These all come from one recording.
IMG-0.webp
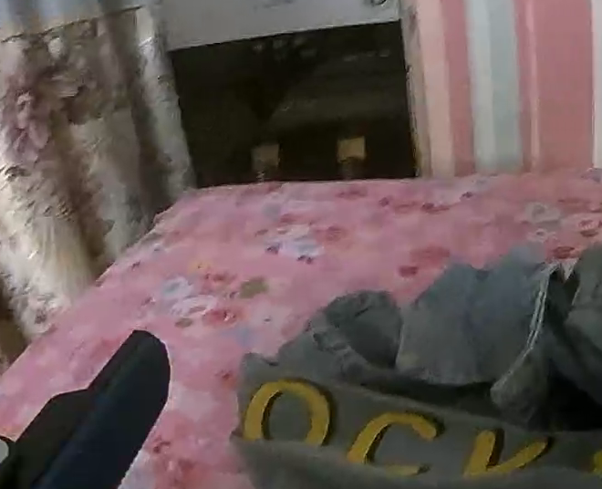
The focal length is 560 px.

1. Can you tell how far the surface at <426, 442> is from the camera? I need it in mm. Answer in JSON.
{"estimate_mm": 249}
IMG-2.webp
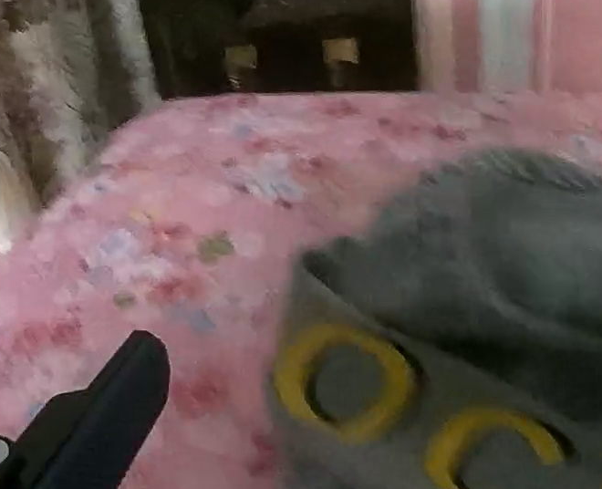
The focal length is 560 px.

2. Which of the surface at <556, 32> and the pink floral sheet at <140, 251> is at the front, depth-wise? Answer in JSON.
{"estimate": "pink floral sheet at <140, 251>"}
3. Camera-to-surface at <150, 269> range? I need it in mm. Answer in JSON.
{"estimate_mm": 356}
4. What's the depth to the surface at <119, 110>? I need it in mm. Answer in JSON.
{"estimate_mm": 843}
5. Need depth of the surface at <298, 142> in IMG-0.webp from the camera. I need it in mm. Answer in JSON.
{"estimate_mm": 849}
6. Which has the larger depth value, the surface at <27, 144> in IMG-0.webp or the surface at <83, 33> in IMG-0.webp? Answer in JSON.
{"estimate": "surface at <83, 33> in IMG-0.webp"}
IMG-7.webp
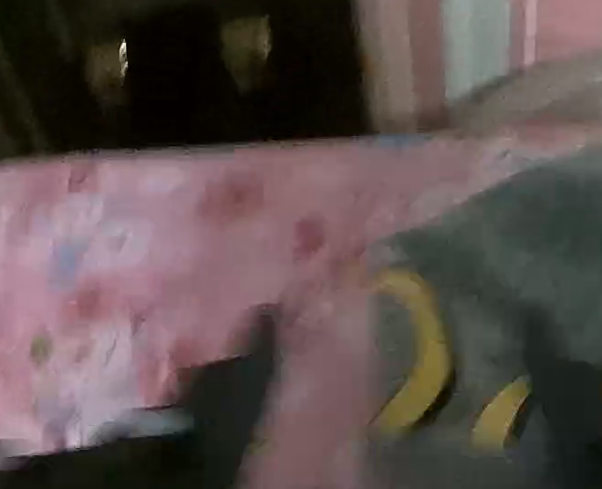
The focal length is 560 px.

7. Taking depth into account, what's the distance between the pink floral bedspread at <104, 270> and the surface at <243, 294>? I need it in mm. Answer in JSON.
{"estimate_mm": 74}
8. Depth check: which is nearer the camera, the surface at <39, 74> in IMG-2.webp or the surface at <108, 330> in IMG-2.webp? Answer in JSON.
{"estimate": "surface at <108, 330> in IMG-2.webp"}
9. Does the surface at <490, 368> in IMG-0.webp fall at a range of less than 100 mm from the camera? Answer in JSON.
{"estimate": false}
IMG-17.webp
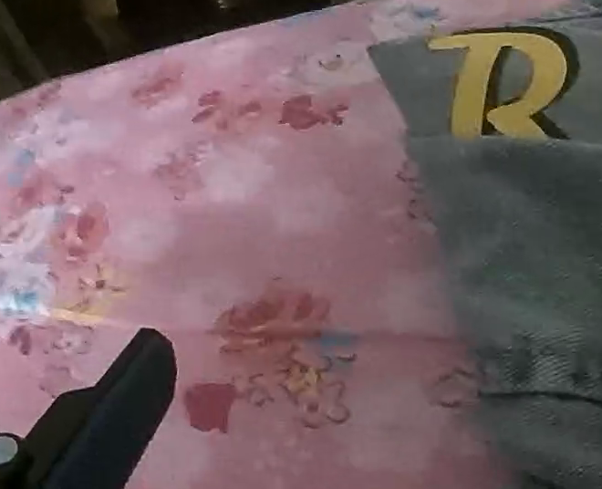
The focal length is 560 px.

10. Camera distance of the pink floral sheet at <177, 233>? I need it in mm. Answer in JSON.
{"estimate_mm": 209}
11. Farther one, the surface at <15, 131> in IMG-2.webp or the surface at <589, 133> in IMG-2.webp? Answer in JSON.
{"estimate": "surface at <15, 131> in IMG-2.webp"}
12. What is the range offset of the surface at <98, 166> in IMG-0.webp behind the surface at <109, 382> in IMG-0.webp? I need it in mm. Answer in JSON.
{"estimate_mm": 711}
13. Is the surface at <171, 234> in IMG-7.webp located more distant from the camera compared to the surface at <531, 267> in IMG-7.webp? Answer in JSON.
{"estimate": true}
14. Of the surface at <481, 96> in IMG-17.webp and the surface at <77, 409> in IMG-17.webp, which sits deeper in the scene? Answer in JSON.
{"estimate": "surface at <481, 96> in IMG-17.webp"}
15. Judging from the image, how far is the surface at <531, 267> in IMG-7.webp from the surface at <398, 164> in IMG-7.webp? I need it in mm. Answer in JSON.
{"estimate_mm": 110}
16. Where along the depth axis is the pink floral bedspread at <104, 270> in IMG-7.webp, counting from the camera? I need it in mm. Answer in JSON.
{"estimate_mm": 259}
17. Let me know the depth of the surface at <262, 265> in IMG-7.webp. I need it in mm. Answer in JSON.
{"estimate_mm": 244}
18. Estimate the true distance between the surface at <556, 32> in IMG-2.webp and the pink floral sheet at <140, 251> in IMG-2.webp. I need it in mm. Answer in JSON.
{"estimate_mm": 815}
